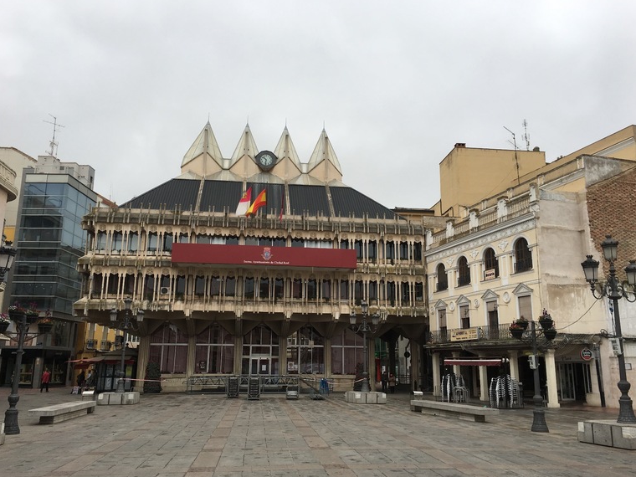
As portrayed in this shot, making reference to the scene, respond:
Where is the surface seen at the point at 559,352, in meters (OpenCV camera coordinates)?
(14.08, 6.66, 30.80)

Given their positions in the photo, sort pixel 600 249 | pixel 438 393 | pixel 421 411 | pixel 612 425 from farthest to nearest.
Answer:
pixel 438 393
pixel 600 249
pixel 421 411
pixel 612 425

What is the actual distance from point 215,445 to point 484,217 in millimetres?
28041

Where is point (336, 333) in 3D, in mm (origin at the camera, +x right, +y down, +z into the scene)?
(1740, 8774, 48813)

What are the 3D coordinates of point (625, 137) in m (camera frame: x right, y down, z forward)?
(20.81, -6.82, 35.77)

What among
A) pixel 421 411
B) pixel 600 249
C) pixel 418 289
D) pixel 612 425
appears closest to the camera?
pixel 612 425

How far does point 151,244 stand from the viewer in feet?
147

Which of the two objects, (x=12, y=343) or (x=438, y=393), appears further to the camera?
(x=12, y=343)

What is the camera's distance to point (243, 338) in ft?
156

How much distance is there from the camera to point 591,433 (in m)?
15.1

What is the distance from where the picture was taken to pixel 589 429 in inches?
600

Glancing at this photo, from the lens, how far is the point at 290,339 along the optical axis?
48319 mm

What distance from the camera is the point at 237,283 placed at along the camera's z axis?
148 ft

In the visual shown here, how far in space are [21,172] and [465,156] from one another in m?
51.6

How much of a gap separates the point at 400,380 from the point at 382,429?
46707mm

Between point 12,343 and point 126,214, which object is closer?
point 126,214

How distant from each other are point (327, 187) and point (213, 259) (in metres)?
16.3

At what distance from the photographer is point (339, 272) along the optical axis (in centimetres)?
4568

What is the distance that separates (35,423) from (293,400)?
17.8 meters

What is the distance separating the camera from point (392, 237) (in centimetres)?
4761

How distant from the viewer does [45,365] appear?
192 ft

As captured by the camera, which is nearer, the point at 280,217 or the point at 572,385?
the point at 572,385

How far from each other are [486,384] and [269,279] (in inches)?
763
